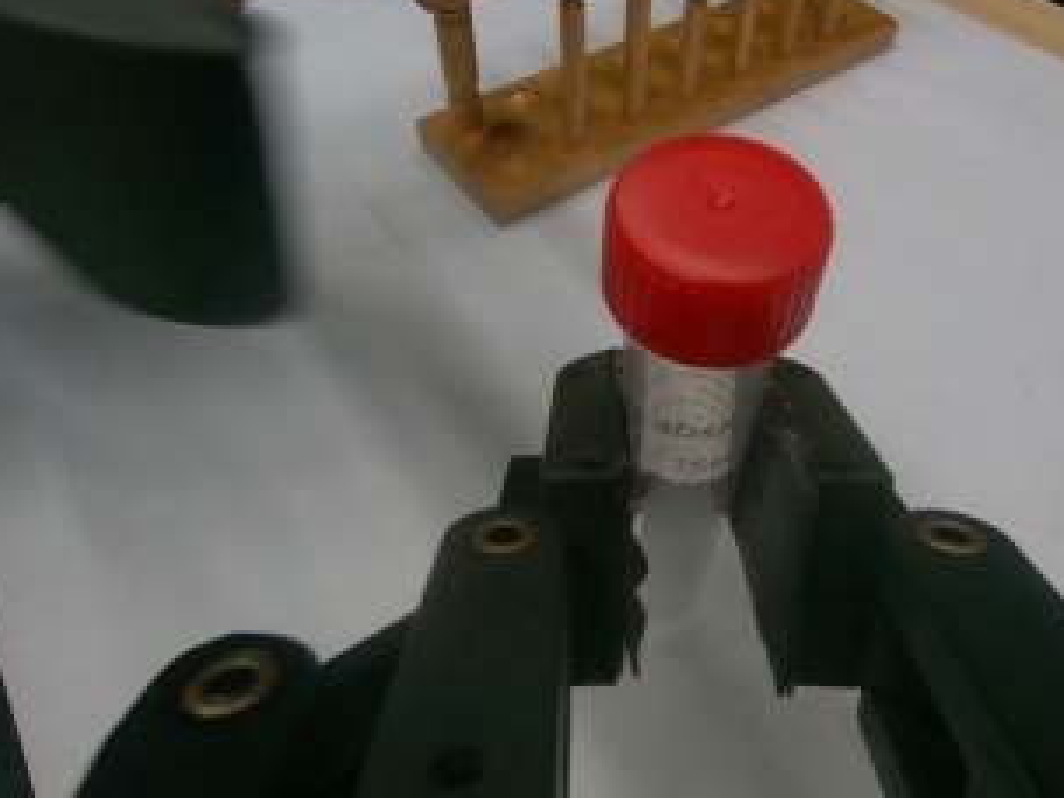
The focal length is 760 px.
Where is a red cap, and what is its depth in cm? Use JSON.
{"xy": [719, 229], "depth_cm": 5.9}
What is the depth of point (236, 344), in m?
0.267
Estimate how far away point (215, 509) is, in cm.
22.5
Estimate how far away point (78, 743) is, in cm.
18.3
